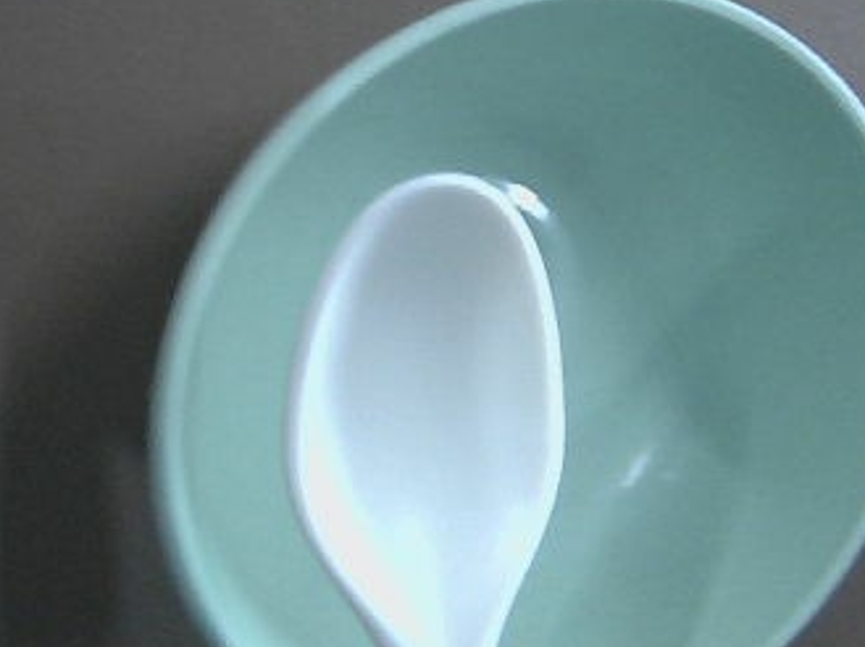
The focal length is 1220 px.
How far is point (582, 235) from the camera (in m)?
0.244
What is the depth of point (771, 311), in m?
0.233
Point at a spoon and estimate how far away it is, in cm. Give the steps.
Pixel: (424, 414)
Opposite edges: (293, 478), (558, 478)
Size in pixels = 558 - 293 = 265 px
Actual size ≈ 3.1 cm
Distance = focal length * actual size / size in pixels = 1220 * 3.1 / 265 = 14.3 cm
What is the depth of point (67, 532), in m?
0.235
